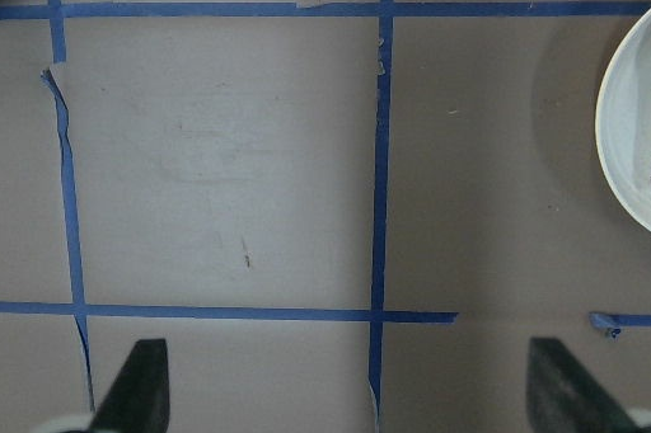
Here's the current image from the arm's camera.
Does the plate at (631,127) lie left or right of the jaws?
right
remaining gripper advance to the plate at (631,127)? (Unit: inches)
10.6 inches
